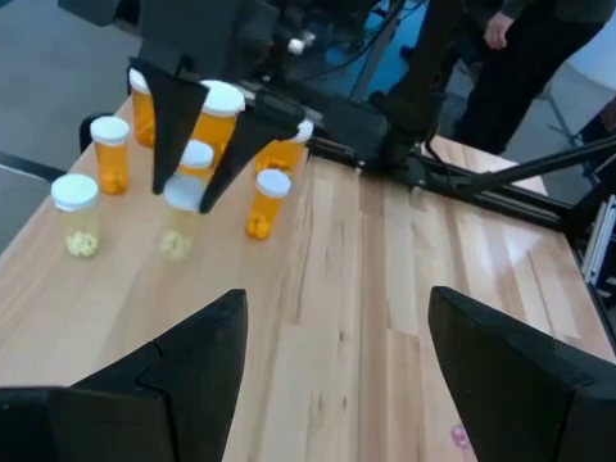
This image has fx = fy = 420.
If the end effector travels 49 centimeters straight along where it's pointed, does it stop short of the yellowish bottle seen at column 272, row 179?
No
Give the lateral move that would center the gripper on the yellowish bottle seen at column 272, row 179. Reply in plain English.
It comes to 3.2 centimeters to the left.
